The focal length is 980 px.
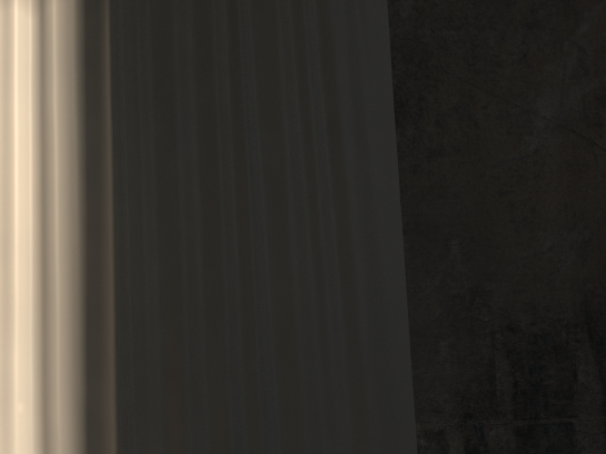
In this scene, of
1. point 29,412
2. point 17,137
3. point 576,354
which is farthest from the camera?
point 576,354

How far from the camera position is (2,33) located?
5471 mm

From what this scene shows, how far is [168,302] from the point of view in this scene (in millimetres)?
5220

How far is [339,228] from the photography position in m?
5.48

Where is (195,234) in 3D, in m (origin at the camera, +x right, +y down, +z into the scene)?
(-0.59, 0.05, 5.33)

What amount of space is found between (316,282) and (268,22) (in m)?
1.54

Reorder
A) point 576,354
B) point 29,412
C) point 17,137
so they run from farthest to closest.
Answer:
point 576,354
point 17,137
point 29,412

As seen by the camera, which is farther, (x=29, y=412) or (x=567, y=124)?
(x=567, y=124)

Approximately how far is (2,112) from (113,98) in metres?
0.60

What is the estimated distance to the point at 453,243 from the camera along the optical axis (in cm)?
573

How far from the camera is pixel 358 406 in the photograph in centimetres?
524

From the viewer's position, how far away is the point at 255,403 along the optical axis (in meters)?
5.13

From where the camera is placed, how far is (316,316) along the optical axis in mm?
5332

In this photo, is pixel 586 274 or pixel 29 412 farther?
pixel 586 274

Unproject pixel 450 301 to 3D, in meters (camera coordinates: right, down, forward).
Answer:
(0.86, 0.43, 5.64)

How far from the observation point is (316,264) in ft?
17.7

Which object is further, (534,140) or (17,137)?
(534,140)

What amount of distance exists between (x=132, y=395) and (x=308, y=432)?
3.12ft

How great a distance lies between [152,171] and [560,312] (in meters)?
2.49

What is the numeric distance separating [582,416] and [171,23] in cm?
325

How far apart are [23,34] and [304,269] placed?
6.63ft

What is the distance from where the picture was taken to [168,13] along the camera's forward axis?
5636 millimetres

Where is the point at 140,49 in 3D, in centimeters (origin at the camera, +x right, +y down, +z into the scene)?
(-91, -99, 557)
